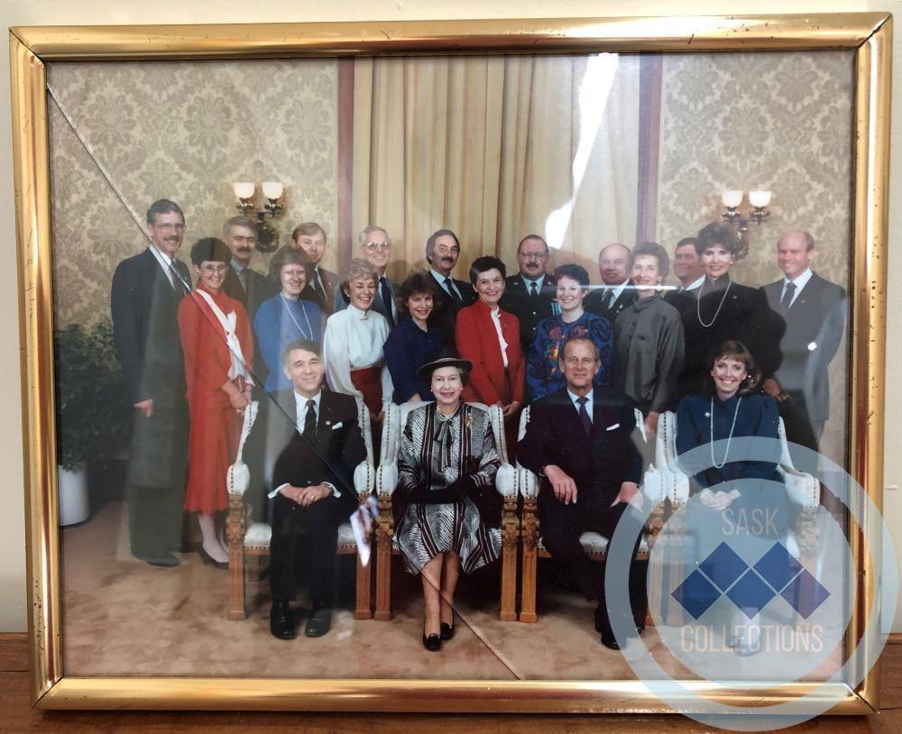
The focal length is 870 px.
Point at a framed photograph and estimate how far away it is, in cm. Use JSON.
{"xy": [464, 227], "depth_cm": 27.0}
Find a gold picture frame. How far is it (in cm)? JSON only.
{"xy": [370, 44], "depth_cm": 26.6}
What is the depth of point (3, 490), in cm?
30.0
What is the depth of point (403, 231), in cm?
27.1
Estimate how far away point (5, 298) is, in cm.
29.4
